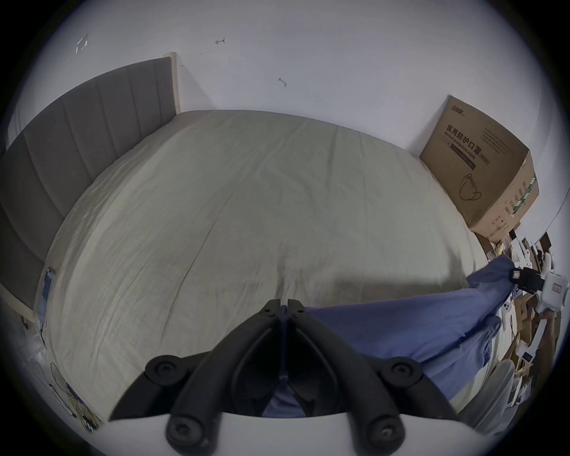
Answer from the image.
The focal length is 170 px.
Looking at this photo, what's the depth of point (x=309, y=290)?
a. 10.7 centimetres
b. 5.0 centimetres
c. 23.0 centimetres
c

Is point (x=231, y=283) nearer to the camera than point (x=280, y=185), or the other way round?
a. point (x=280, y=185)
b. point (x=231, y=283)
b

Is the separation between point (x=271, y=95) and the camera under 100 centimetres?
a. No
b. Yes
b

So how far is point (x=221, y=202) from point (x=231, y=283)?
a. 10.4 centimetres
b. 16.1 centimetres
b

